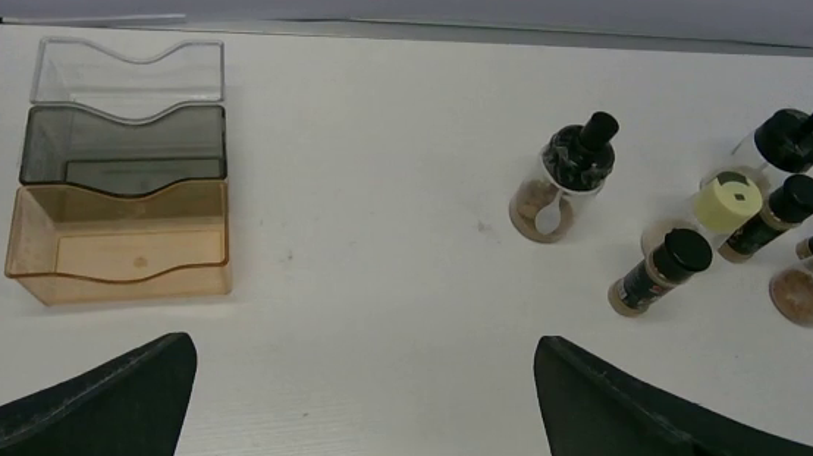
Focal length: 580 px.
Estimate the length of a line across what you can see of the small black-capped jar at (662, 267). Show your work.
True size ≈ 10.5 cm
Edge pixels: (610, 304), (704, 239)
Size in pixels = sqrt((704 - 610)^2 + (304 - 239)^2) = 114 px
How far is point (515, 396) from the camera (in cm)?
49.4
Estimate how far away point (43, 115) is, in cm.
48.4
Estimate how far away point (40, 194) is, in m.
0.45
